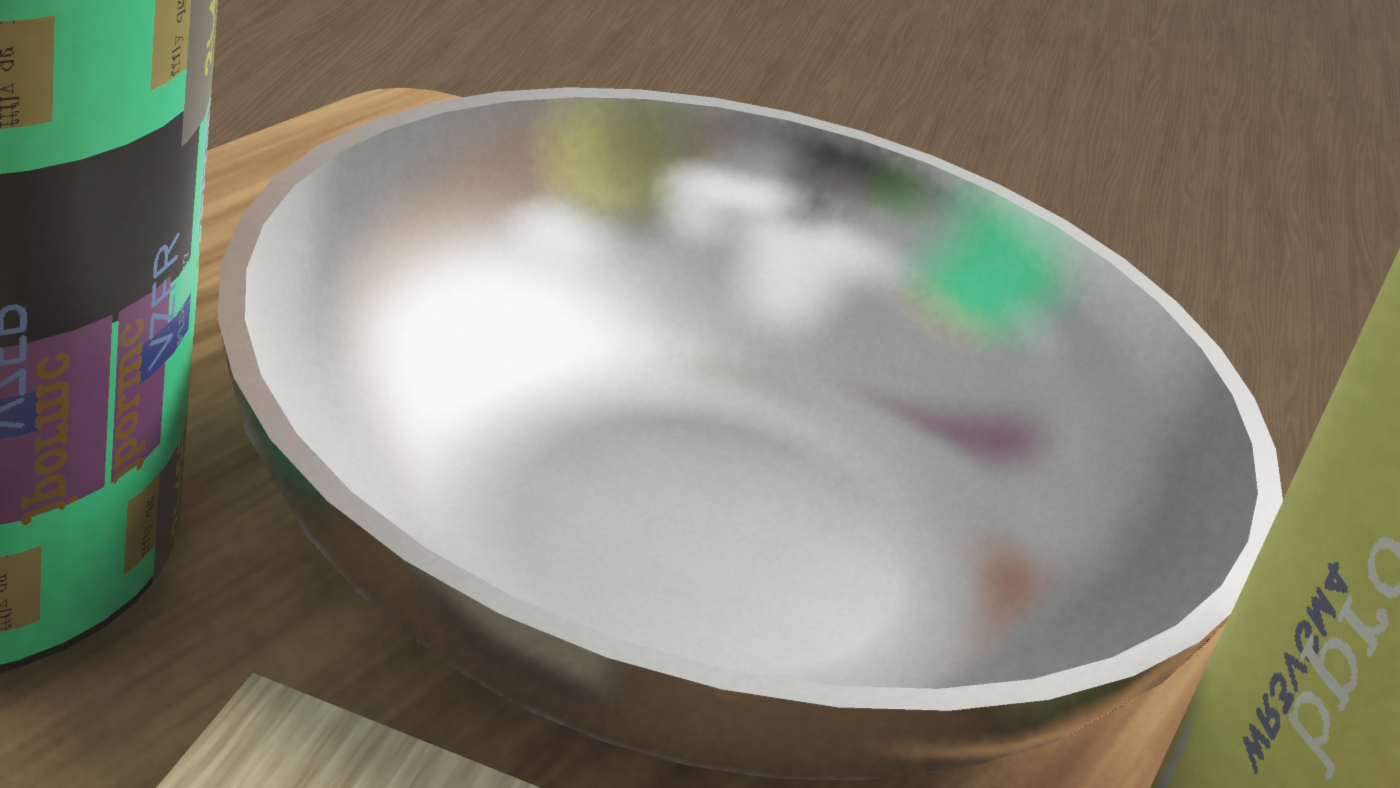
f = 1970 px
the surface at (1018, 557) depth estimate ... 26.2 centimeters
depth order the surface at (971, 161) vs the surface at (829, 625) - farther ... The surface at (971, 161)
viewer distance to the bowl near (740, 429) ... 28.0 centimeters
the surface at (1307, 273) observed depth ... 206.6 centimeters
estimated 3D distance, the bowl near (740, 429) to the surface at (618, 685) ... 9.4 centimeters
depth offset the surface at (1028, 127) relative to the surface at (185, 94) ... 203.6 centimeters
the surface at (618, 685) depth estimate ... 19.0 centimeters
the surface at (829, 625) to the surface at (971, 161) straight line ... 191.6 centimeters
